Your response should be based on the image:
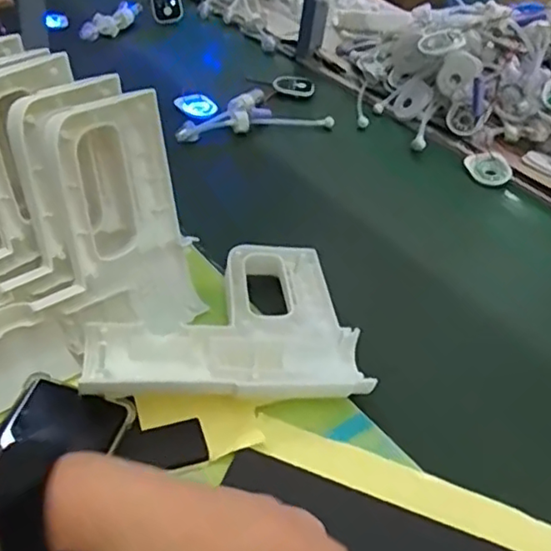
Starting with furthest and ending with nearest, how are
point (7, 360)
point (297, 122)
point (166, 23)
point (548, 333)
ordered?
point (166, 23) → point (297, 122) → point (548, 333) → point (7, 360)

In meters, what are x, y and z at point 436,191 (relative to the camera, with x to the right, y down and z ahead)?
(0.201, -0.105, 0.785)

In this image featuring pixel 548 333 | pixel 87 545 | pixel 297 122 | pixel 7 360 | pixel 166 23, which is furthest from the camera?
pixel 166 23

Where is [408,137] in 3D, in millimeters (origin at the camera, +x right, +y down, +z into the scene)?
(177, -185, 840)

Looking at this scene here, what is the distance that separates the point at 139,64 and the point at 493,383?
0.765 m

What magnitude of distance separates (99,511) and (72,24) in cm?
95.2

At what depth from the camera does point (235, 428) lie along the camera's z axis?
44.2 centimetres

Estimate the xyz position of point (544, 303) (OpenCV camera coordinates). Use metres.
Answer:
(0.313, 0.032, 0.737)

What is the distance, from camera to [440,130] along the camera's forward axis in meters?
0.832

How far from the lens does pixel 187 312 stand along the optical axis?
498 millimetres

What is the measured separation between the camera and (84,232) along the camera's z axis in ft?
1.445

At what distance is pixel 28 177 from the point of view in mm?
437

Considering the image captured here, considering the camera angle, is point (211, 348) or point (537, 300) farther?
point (537, 300)

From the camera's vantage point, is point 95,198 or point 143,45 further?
point 143,45

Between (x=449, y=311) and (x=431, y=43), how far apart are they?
349mm

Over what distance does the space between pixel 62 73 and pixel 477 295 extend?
53.9 cm

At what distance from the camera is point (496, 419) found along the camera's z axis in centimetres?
75.2

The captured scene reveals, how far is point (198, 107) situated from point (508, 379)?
51.3 cm

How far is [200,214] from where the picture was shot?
0.815m

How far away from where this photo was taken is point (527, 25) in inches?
32.09

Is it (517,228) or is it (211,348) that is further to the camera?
(517,228)

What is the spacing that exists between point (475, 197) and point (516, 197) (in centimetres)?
4.6

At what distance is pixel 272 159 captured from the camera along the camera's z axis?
80.8 centimetres
